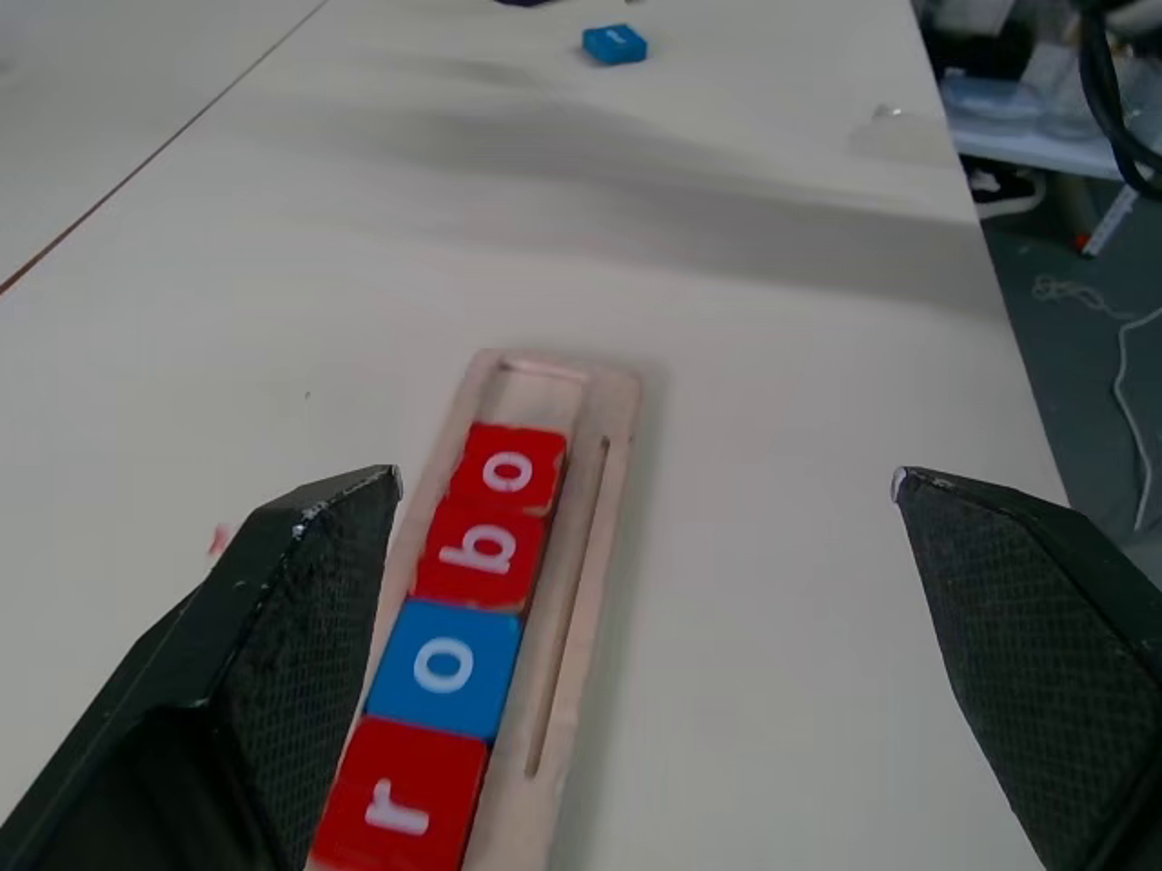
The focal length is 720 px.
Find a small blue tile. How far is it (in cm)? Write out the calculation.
Position in the image: (616, 44)
Edges: (581, 49), (644, 41)
Size in the image = √((644 − 581)² + (49 − 41)²) = 64 px
Actual size ≈ 3.5 cm
Distance = focal length × actual size / size in the image = 720 × 3.5 / 64 = 39.4 cm
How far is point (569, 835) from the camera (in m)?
0.159
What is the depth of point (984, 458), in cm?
23.2
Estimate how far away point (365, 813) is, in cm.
14.9
